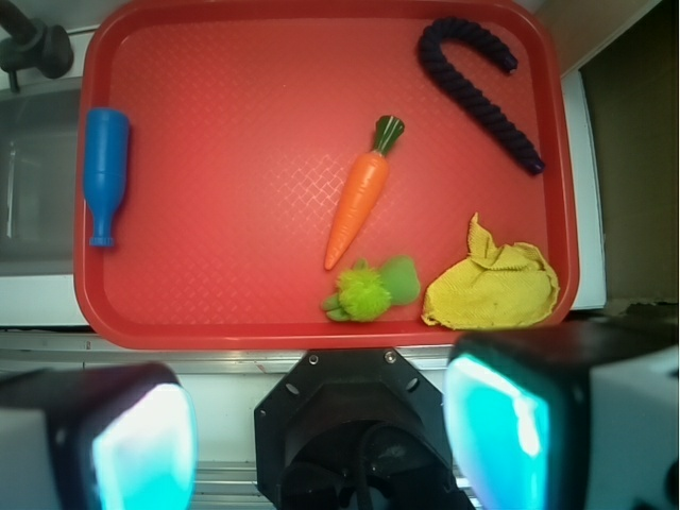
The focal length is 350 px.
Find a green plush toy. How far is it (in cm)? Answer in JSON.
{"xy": [370, 292], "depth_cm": 25.7}
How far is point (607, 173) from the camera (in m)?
0.298
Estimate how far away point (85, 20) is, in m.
0.298
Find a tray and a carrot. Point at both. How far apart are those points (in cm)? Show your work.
Tray: at (211, 329), depth: about 27.7 cm
Carrot: at (359, 198), depth: about 27.0 cm
Difference across the image: about 15.6 cm
Depth difference = 27.7 - 27.0 = 0.7 cm
Straight-line distance = sqrt(difference across the image^2 + depth difference^2) = sqrt(15.6^2 + 0.7^2) = 15.6 cm
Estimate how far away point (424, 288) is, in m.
0.288
